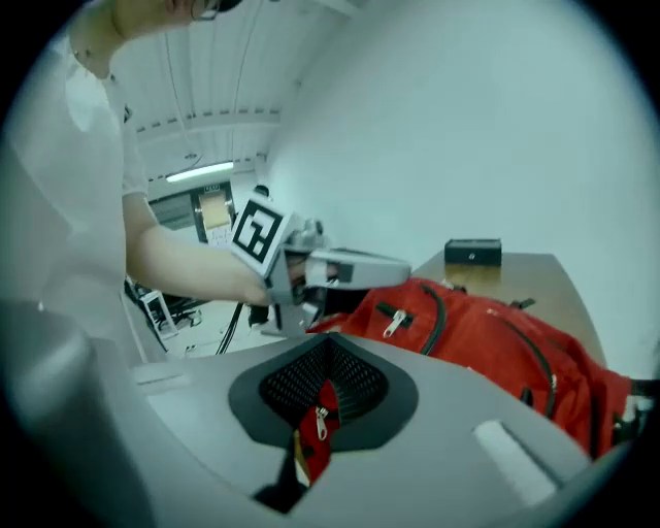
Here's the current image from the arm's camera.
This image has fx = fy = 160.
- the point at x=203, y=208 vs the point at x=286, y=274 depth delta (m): 3.0
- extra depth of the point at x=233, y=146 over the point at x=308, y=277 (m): 2.3
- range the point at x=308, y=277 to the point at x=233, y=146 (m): 3.8
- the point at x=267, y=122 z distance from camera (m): 1.9
